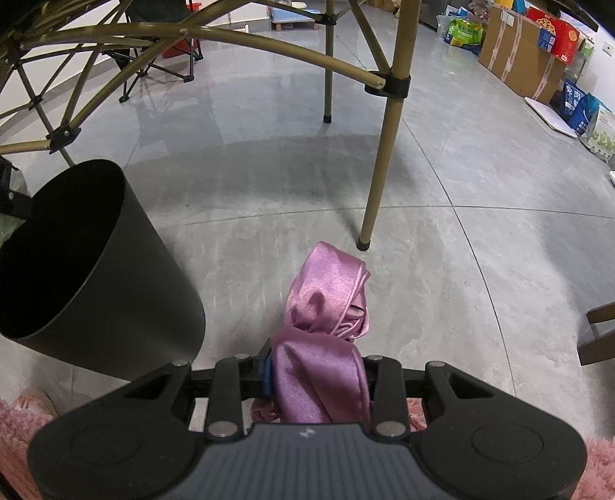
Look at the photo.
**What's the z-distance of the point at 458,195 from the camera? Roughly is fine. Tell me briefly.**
Looks like 58 cm.

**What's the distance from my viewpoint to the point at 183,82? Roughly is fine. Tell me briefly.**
About 88 cm.

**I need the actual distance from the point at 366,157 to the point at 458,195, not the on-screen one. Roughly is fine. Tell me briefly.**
Around 24 cm.

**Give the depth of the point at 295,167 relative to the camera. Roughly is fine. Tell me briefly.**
It's 60 cm away.

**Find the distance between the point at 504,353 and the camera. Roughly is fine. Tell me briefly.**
It's 42 cm away.

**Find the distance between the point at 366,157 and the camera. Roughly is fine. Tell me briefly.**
Depth: 63 cm.

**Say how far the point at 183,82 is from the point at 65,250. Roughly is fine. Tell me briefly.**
97 cm

